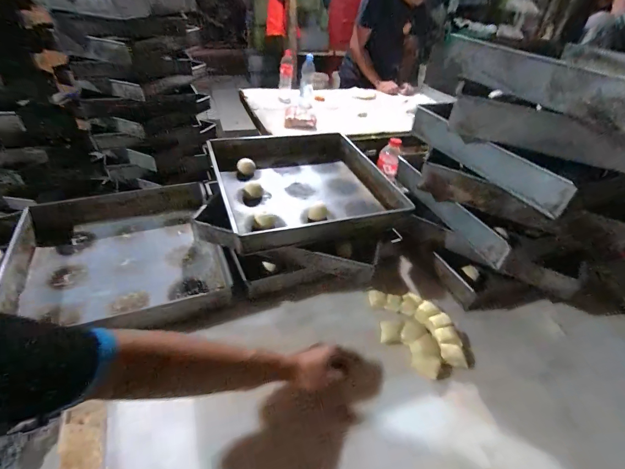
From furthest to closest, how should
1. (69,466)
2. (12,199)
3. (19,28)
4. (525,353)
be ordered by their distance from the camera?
(12,199) → (19,28) → (525,353) → (69,466)

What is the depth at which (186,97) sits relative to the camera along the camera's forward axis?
1.348 m

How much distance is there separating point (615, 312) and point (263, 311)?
809 millimetres

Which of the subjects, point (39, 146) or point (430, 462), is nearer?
point (430, 462)

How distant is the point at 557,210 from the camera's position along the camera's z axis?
1.765 ft

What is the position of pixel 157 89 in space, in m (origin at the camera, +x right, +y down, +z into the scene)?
(-0.640, -0.597, 1.297)

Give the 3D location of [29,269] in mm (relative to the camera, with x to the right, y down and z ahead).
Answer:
(-642, 79, 715)

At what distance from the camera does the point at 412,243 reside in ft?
2.680

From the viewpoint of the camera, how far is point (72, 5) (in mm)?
1014

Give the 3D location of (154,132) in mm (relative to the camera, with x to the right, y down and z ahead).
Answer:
(-711, -458, 1420)

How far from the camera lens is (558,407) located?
2.039ft

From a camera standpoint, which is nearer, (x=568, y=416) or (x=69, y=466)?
(x=69, y=466)

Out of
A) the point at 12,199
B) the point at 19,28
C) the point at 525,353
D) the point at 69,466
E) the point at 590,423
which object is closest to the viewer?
the point at 69,466

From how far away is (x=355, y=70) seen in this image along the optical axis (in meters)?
2.553

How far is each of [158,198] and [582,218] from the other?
1026 millimetres

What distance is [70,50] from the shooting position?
1.131 m

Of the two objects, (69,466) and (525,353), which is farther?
(525,353)

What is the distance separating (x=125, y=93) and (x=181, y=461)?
1.293 meters

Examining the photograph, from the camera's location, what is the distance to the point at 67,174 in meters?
1.374

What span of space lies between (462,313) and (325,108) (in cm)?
153.6

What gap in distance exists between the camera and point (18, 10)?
1.052 m

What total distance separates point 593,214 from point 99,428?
0.954 metres

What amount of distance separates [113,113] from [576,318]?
1696 mm
